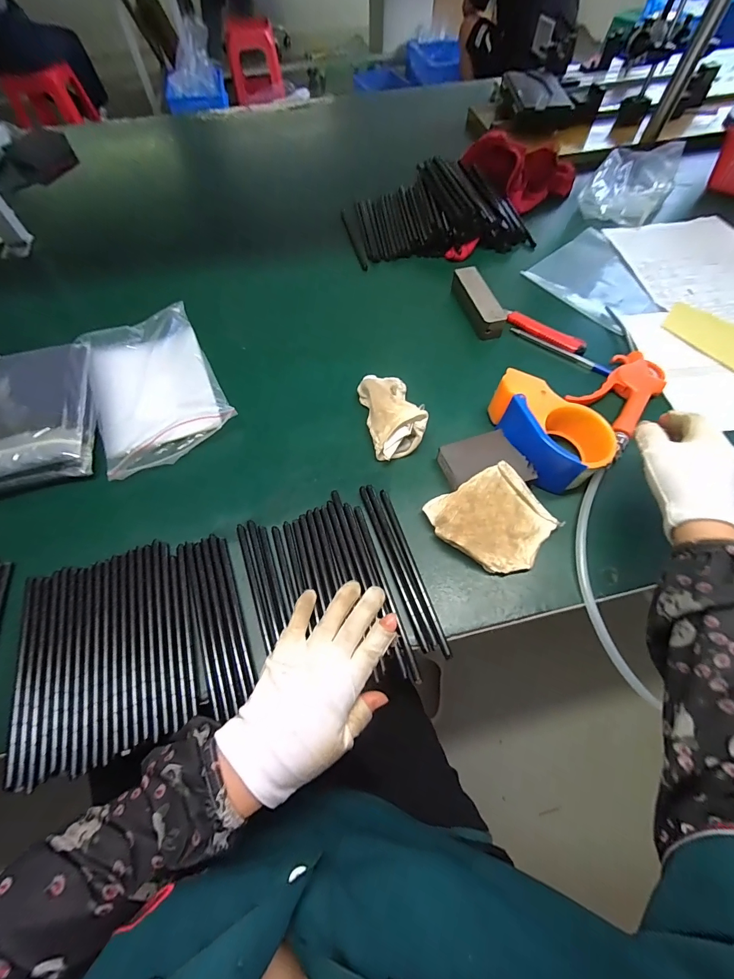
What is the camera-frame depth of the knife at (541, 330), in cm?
51.5
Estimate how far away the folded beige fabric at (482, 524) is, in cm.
37.7
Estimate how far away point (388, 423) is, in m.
0.42
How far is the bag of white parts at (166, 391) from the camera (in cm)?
47.6
